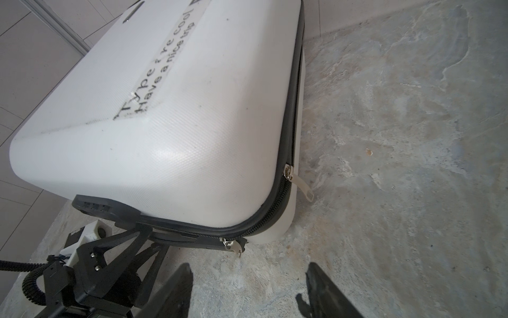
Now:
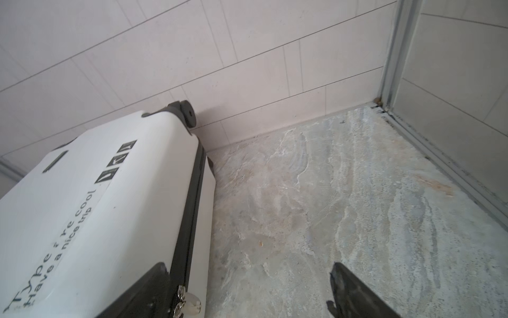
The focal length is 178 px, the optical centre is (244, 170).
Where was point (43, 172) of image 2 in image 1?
[123, 22]
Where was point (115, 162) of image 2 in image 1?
out of view
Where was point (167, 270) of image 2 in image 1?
on the gripper
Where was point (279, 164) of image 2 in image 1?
[408, 55]
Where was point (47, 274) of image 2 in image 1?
[155, 84]
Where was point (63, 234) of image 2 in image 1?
[164, 50]
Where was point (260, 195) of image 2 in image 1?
[371, 96]
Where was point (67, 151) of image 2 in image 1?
[143, 2]
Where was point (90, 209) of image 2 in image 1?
[192, 24]
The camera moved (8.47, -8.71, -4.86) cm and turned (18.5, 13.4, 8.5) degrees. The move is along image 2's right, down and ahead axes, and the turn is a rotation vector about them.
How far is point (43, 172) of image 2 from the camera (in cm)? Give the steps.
In image 1: (123, 22)
Lens distortion: small, but non-square pixels can throw off triangulation
Depth by eye ≈ 31.3 cm
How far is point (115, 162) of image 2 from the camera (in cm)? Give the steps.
In image 1: out of view, so can't triangulate
Depth by eye ≈ 25.4 cm
